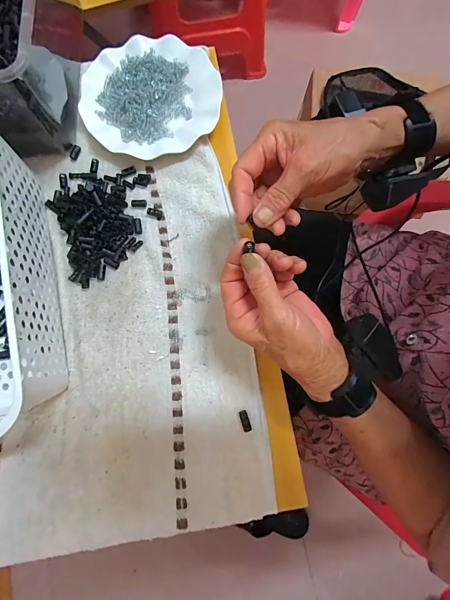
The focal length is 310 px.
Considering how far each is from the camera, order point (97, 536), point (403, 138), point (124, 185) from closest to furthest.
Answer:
point (403, 138), point (97, 536), point (124, 185)

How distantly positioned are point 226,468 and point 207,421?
0.168 ft

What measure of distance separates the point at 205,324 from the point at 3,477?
10.49 inches

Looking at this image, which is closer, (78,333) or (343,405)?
(343,405)

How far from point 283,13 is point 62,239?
3.944 feet

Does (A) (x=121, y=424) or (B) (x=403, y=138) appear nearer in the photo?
(B) (x=403, y=138)

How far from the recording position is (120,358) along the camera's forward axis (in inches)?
14.27

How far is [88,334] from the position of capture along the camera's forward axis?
364 mm

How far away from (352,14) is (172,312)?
140.3 cm

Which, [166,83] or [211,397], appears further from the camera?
[166,83]

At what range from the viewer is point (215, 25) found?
79.8 centimetres

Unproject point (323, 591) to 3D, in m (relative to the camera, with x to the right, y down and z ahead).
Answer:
(0.220, 0.649, 0.763)

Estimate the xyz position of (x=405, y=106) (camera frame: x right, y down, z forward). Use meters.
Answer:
(0.162, -0.174, 0.272)

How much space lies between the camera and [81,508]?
0.33 metres

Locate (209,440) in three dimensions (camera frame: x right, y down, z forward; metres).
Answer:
(-0.017, 0.151, 0.353)

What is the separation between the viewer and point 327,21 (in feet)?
3.52

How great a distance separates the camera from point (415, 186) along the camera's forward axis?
12.64 inches

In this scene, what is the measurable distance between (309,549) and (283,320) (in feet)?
2.57

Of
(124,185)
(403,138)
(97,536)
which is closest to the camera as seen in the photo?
(403,138)

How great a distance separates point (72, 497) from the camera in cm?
33.7

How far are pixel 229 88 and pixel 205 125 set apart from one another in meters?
0.76

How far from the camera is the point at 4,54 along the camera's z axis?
1.060 feet

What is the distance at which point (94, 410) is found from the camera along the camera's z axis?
35.3 centimetres
